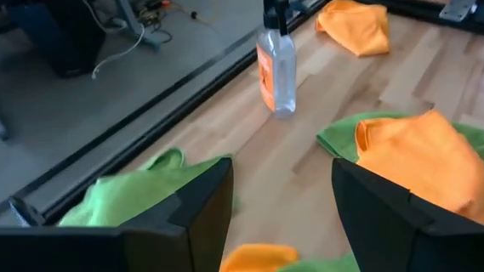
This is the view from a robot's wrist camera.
Does dragging the orange microfiber towel at (413,150) rightward take it away from the middle of the image?
Yes.
Would the test x > width / 2 evaluate to true for the orange microfiber towel at (413,150)?
Yes.
